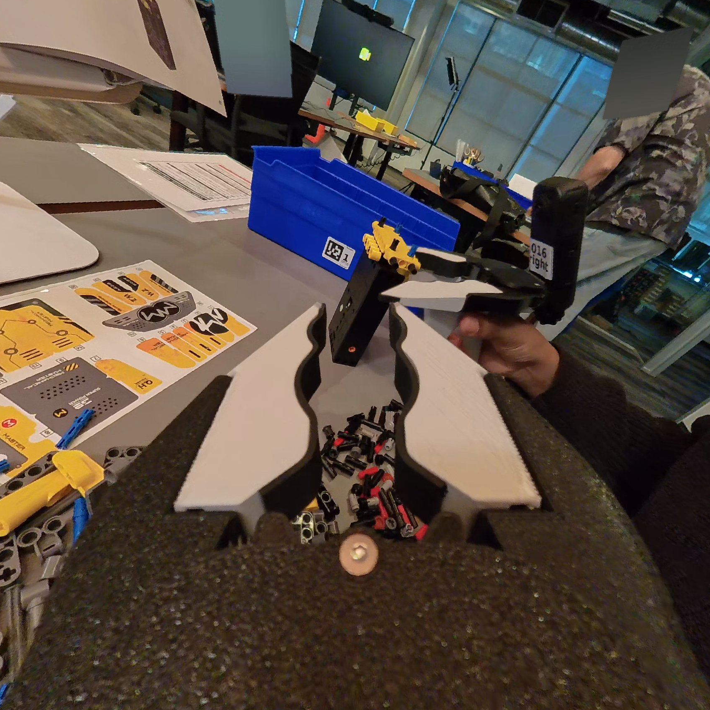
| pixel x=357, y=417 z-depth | 271 mm |
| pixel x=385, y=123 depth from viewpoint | 3830 mm |
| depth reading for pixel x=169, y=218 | 398 mm |
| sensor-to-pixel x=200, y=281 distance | 332 mm |
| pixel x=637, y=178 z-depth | 1216 mm |
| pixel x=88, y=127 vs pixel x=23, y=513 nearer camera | Pixel x=23, y=513 |
